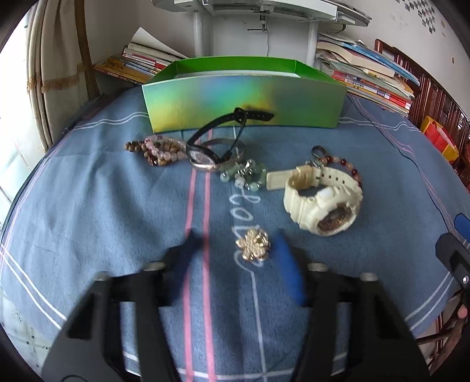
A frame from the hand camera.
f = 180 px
> What would you say the width of the gold flower brooch is (cm)? Tell me briefly.
Something like 2.1cm.
> how far away is the cream watch from the camera in this shot
Answer in cm. Tell me briefly.
Depth: 10.7cm.
> I'm trying to tell which is farther from the camera, the open shiny green box or the gold flower brooch. Answer in a sentence.
The open shiny green box, it's more distant.
